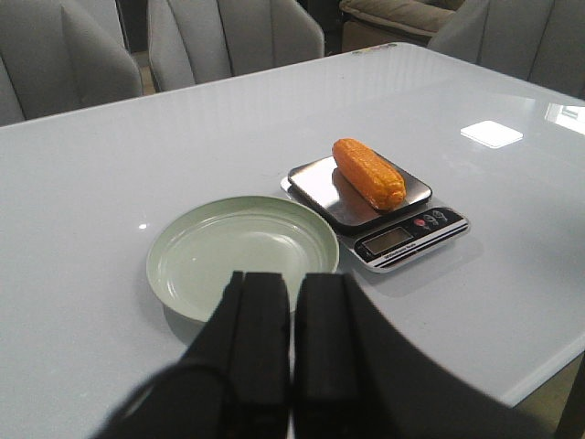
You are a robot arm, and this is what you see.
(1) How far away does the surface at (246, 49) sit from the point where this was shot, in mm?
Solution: 1260 millimetres
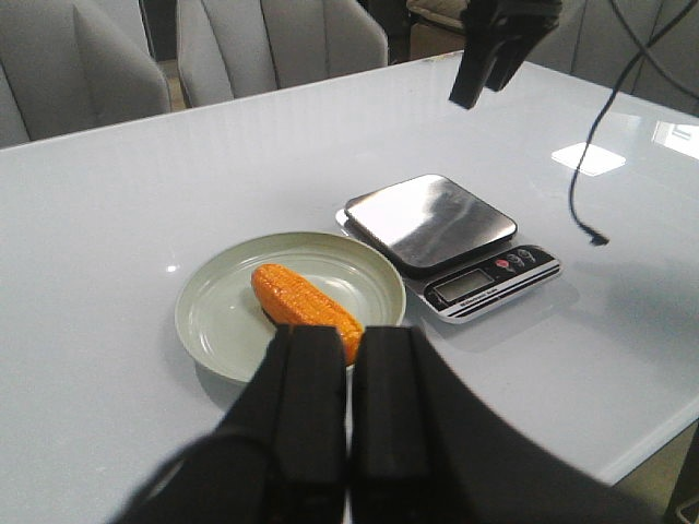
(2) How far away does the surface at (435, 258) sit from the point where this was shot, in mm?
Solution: 494 millimetres
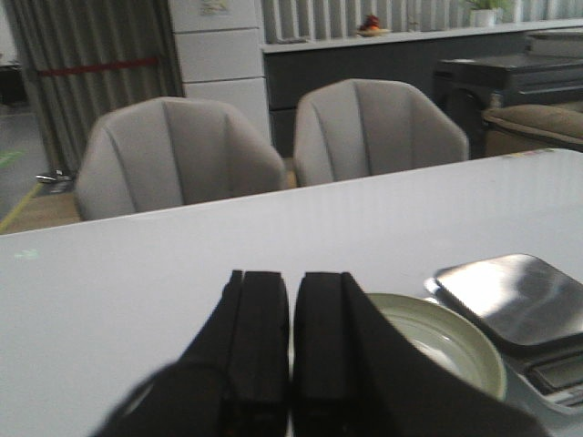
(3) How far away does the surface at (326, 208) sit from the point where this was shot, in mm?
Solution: 820 millimetres
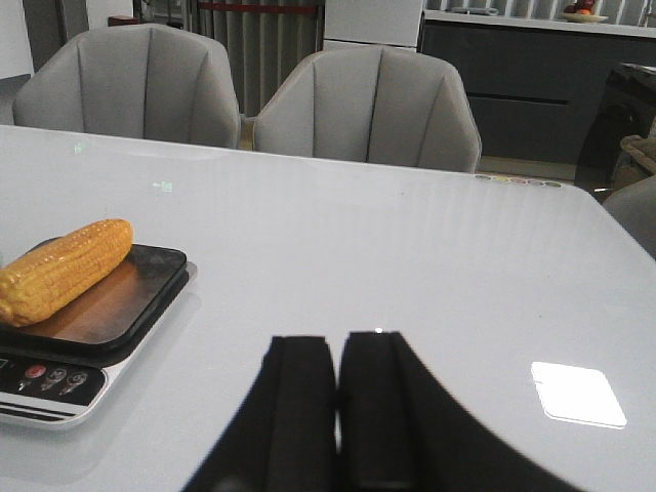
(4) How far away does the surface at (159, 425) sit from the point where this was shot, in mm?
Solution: 330 millimetres
